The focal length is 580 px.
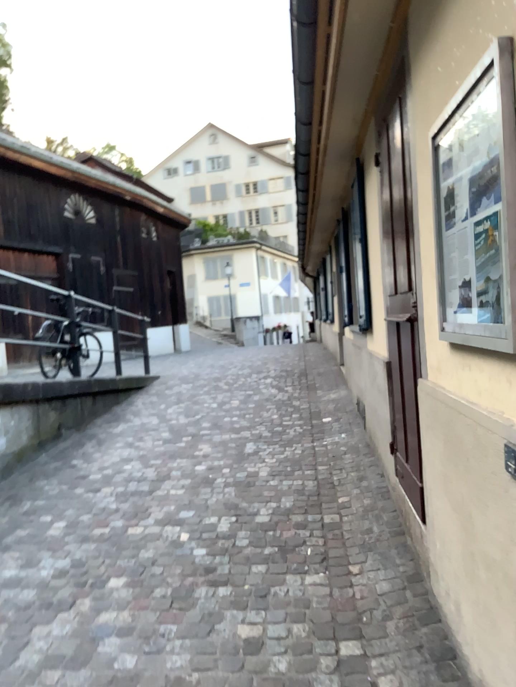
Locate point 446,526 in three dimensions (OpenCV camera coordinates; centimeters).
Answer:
(71, 71, 217)

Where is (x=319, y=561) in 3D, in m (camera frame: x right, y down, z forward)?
(0.32, 1.15, 2.94)

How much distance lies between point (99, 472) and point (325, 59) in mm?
3394

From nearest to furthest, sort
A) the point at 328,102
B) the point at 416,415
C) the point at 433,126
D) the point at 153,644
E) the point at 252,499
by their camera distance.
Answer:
1. the point at 433,126
2. the point at 153,644
3. the point at 416,415
4. the point at 328,102
5. the point at 252,499

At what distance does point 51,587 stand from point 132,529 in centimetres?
68

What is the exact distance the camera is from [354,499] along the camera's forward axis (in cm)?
369

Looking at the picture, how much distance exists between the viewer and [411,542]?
2963 millimetres

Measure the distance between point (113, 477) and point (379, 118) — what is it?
3.15 meters

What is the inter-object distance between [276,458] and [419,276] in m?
2.66

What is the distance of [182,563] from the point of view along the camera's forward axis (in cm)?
302

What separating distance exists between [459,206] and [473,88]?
328 mm

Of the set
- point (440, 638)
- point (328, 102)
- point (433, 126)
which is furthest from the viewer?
point (328, 102)

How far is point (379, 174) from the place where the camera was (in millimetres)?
3219

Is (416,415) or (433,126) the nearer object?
(433,126)

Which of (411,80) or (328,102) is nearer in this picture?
(411,80)

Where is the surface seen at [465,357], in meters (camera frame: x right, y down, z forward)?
(0.67, 0.07, 1.86)

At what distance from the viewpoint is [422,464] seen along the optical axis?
2.58m

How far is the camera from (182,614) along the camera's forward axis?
2562mm

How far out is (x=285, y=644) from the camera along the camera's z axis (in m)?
2.31

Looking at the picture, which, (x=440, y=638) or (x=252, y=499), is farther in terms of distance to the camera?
(x=252, y=499)

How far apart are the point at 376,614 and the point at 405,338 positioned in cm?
146

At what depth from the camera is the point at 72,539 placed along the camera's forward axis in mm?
3396

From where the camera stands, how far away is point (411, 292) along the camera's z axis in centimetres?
306
